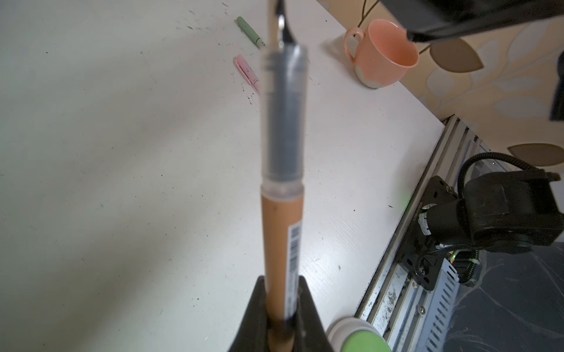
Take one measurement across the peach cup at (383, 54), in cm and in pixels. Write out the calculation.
Real span ≈ 11.3 cm
Opposite edges: (368, 26), (397, 81)
Span in pixels = √((397 − 368)² + (81 − 26)²) = 62 px
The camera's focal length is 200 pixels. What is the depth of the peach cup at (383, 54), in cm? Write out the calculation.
Distance from the camera = focal length × real span / span in pixels = 200 × 11.3 / 62 = 36.5 cm
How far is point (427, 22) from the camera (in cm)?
6.5
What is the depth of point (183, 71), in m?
0.313
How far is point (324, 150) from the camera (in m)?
0.341
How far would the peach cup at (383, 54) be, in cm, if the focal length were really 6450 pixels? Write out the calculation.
Distance from the camera = focal length × real span / span in pixels = 6450 × 11.3 / 62 = 1175.6 cm
